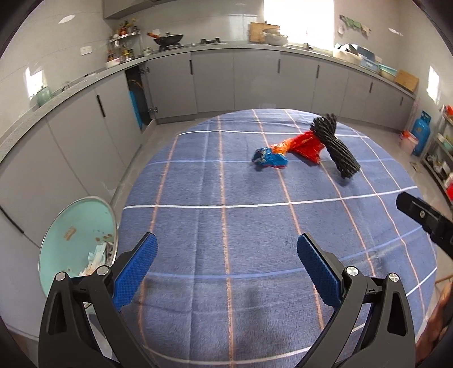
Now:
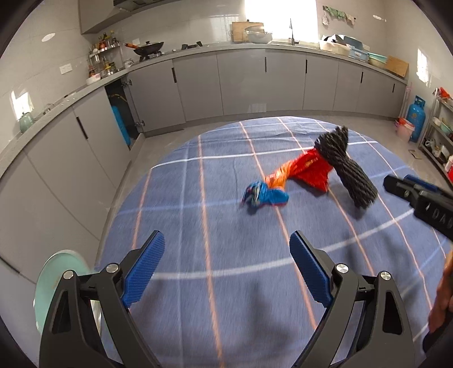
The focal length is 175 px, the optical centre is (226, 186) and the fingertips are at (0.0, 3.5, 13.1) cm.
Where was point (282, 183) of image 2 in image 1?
[283, 152]
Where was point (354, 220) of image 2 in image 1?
[339, 186]
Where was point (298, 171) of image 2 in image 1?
[296, 146]
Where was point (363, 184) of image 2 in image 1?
[347, 157]
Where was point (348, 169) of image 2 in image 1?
[335, 146]
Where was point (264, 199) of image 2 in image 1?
[268, 159]
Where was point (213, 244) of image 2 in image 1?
[227, 187]
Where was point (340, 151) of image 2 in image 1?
[329, 131]
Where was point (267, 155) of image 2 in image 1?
[273, 134]
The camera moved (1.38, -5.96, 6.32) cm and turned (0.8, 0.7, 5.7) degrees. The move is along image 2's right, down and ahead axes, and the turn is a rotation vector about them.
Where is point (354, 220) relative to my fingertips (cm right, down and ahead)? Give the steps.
Same point in image 1: (339, 186)
Lens distortion: too large to triangulate
Depth ≈ 18.2 cm
Right of the camera ≈ 16.7 cm
Down from the camera ≈ 4.5 cm
Offset = (right, down, depth) - fingertips = (16.7, 4.5, 18.2) - (0.0, 3.5, 13.1) = (16.7, 1.0, 5.1) cm
Would closing now pinch that exact spot? no
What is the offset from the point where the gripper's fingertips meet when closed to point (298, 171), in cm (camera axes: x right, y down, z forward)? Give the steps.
Same point in image 1: (296, 146)
Lens distortion: too large to triangulate
Depth ≈ 23.8 cm
Right of the camera ≈ 10.4 cm
Down from the camera ≈ -2.1 cm
Offset = (right, down, depth) - fingertips = (10.4, -2.1, 23.8) - (0.0, 3.5, 13.1) = (10.4, -5.6, 10.7) cm
Would closing now pinch that exact spot? no
